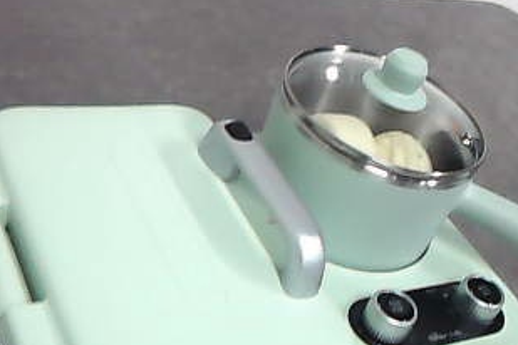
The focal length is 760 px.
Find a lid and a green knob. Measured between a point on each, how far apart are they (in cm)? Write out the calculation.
Lid: pixel (374, 109), depth ~ 52.9 cm
Green knob: pixel (396, 84), depth ~ 51.7 cm
Offset across the image ~ 2.0 cm
Depth offset = 52.9 - 51.7 = 1.2 cm
Total distance = sqrt(offset across the image**2 + depth offset**2) = sqrt(2.0**2 + 1.2**2) = 2.3 cm
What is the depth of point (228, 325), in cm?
42.3
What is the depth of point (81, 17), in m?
0.783
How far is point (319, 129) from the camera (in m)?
0.497
